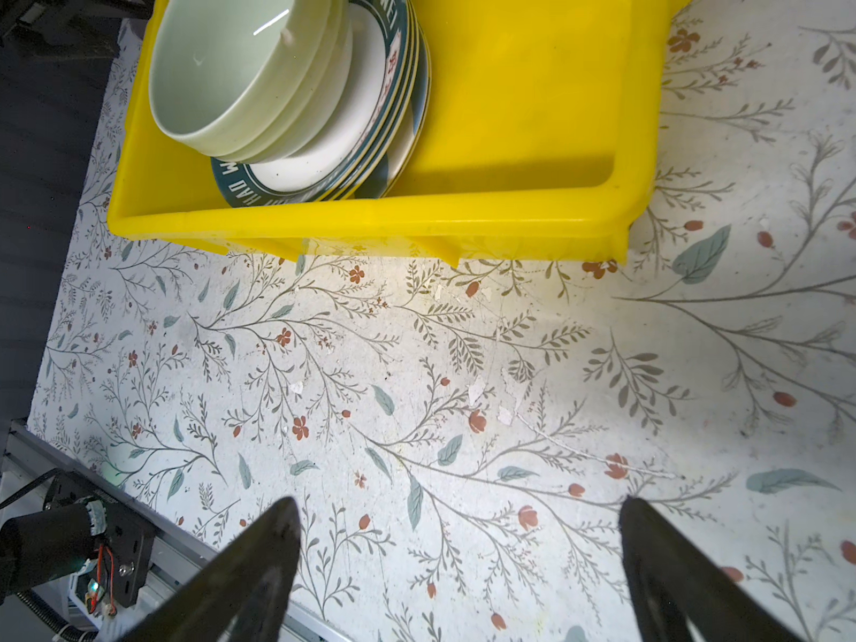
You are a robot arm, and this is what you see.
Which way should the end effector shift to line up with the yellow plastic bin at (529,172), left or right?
I'd say right.
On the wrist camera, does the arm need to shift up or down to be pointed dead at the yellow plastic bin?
Up in the wrist-cam view.
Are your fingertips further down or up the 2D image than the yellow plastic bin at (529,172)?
In the 2D image, the fingertips appear further down.
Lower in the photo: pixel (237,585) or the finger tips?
In the photo, pixel (237,585) appears lower than the finger tips.
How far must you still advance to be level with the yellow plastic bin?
Estimated 7.0in.
